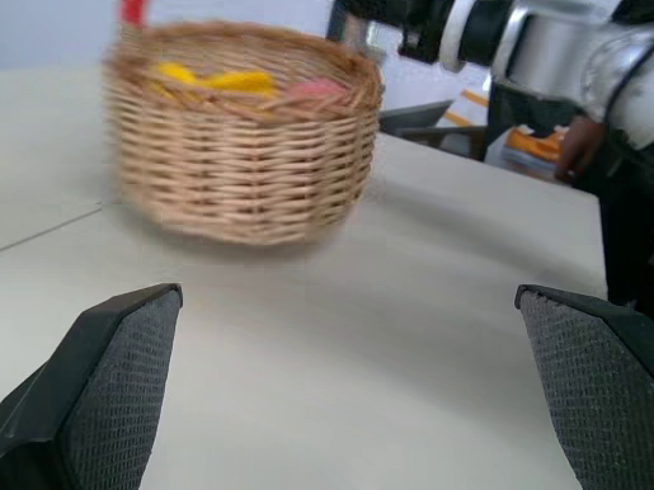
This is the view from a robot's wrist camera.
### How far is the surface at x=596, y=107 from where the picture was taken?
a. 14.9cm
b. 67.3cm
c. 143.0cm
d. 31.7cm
d

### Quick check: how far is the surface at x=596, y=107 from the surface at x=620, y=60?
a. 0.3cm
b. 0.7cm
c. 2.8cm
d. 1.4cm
c

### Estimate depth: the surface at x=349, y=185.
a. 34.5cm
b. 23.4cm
a

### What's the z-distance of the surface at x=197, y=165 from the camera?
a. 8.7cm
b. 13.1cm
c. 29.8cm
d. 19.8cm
c

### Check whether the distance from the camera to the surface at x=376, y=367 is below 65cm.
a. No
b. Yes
b

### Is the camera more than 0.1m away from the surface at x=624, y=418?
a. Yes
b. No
b

